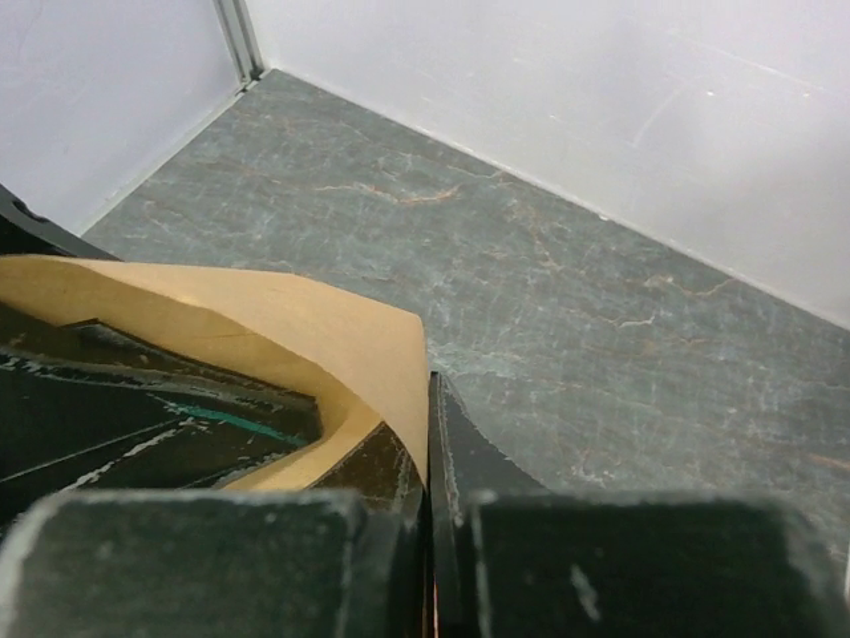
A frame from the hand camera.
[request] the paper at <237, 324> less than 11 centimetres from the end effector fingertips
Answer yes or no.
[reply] yes
